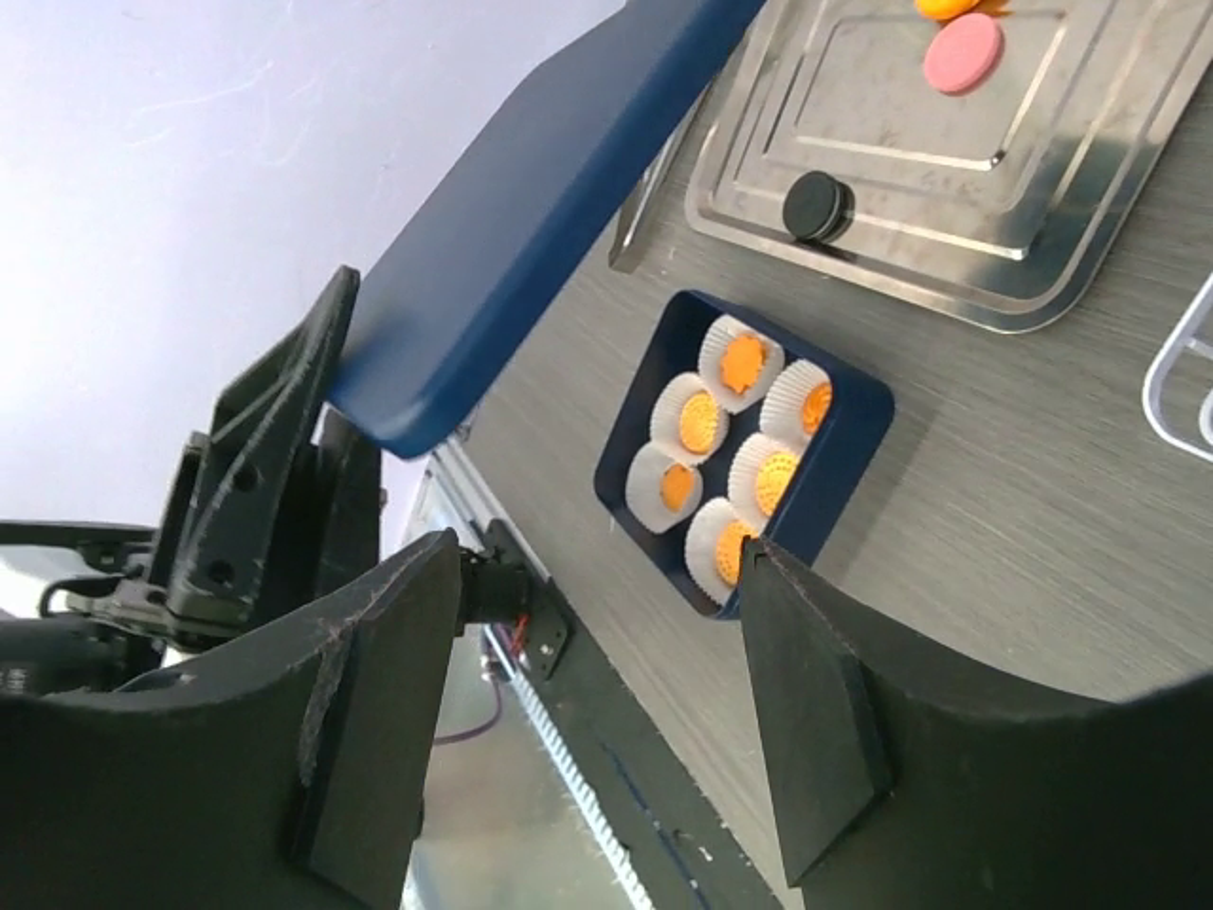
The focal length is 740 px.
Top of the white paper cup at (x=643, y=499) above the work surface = 2.6 centimetres
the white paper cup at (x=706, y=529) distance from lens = 55.2 centimetres
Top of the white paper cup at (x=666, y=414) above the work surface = 2.7 centimetres
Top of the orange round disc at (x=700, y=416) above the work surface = 1.8 centimetres
